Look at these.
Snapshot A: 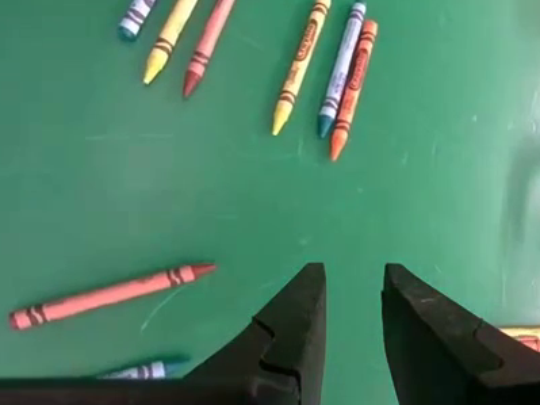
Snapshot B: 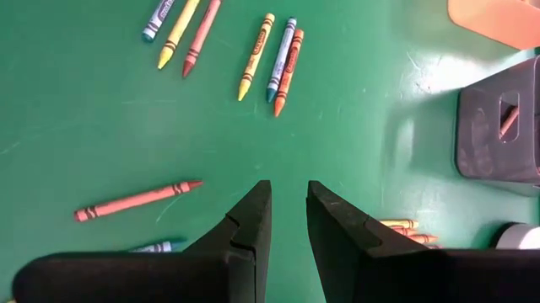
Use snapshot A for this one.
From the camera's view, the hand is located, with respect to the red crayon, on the right.
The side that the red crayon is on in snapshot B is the left.
